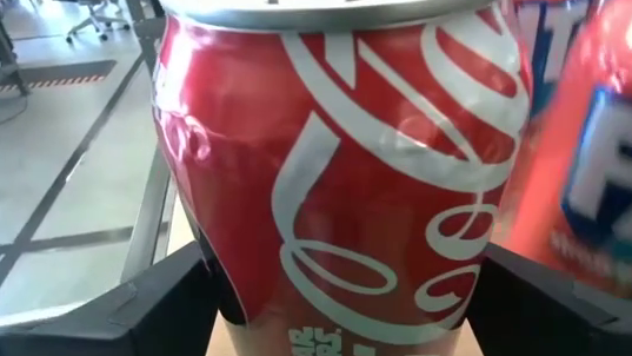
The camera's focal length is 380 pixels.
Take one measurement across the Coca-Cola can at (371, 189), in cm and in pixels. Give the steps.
True size ≈ 5.6 cm
Endpoints: (180, 189), (501, 189)
Size in pixels = 501 - 180 = 321 px
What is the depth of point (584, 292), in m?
0.070
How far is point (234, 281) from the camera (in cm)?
7.4
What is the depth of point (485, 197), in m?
0.064
